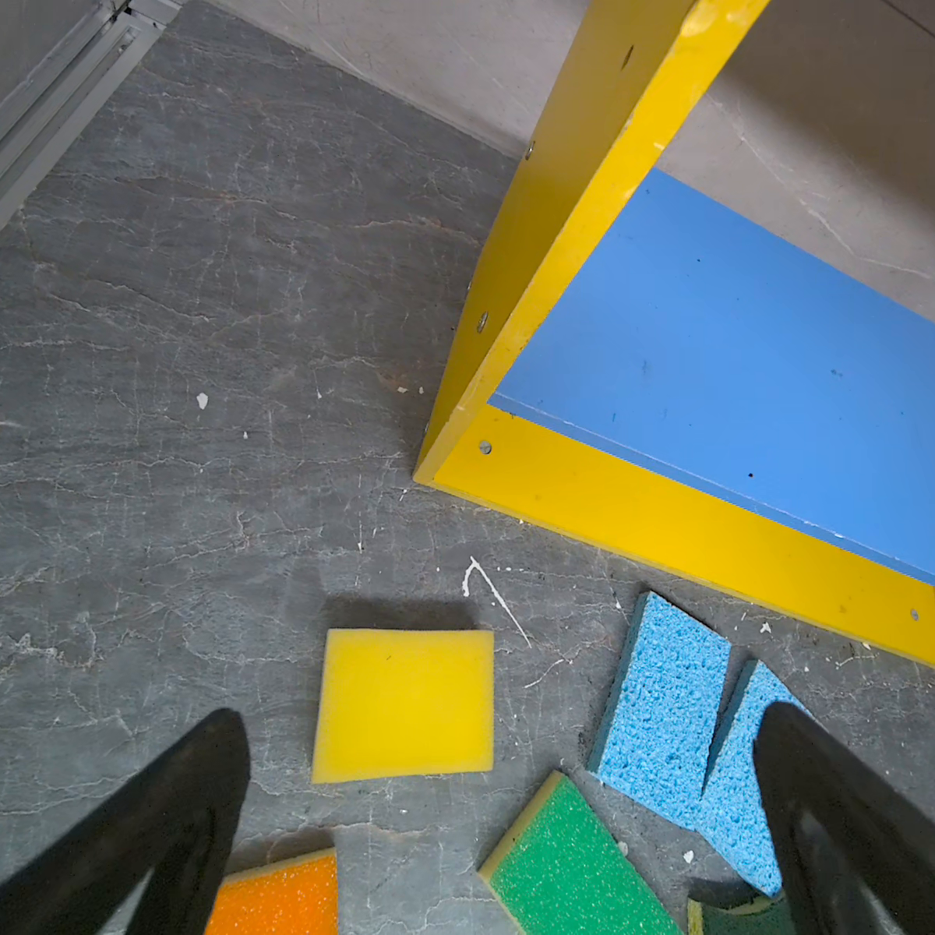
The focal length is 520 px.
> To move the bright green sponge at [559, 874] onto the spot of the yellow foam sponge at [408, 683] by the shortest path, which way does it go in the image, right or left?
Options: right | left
left
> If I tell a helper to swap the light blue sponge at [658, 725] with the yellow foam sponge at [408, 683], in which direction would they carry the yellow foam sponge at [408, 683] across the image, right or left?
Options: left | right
right
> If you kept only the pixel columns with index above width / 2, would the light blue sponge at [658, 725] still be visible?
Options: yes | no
yes
